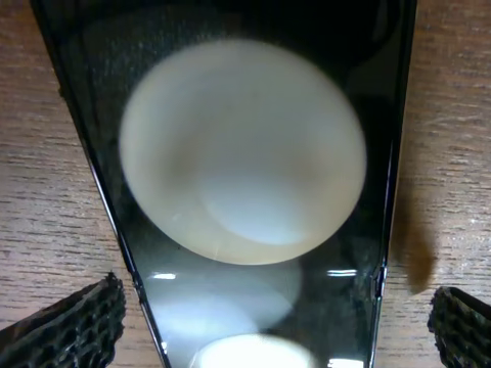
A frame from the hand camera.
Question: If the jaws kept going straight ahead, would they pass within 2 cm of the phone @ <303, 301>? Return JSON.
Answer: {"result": true}

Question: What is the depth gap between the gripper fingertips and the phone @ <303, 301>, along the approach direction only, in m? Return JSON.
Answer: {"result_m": 0.006}

